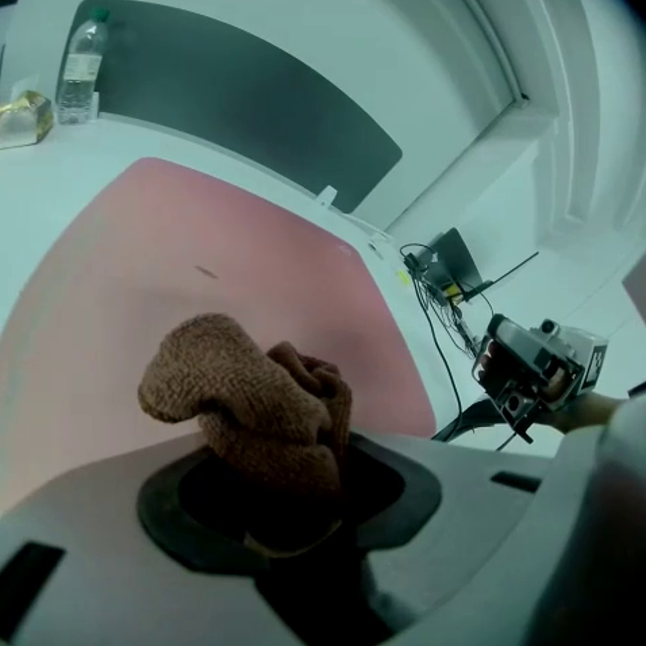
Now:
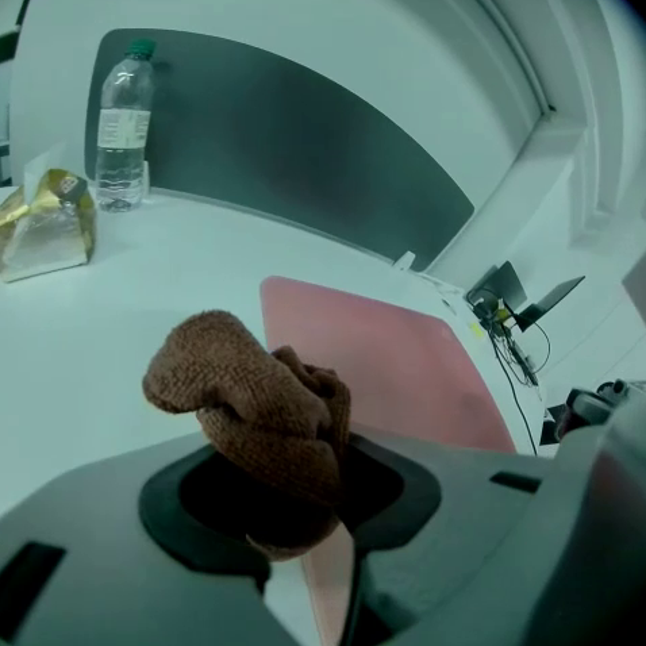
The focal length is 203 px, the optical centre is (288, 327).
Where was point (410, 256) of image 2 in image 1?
[331, 191]
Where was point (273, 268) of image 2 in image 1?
[163, 157]
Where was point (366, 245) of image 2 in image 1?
[283, 173]
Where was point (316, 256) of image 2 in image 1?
[217, 163]
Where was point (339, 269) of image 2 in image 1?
[235, 174]
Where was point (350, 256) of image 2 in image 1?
[260, 176]
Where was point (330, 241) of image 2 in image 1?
[245, 164]
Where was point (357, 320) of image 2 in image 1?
[219, 194]
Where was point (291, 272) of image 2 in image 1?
[178, 162]
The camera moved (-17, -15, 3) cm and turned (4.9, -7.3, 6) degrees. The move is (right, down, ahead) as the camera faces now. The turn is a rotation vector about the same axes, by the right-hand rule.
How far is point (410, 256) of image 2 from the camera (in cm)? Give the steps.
Same point in image 1: (331, 191)
Lens distortion: too large to triangulate
Depth by eye ≈ 46.2 cm
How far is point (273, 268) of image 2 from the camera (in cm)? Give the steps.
Same point in image 1: (163, 157)
Lens distortion: too large to triangulate
Depth by eye ≈ 25.1 cm
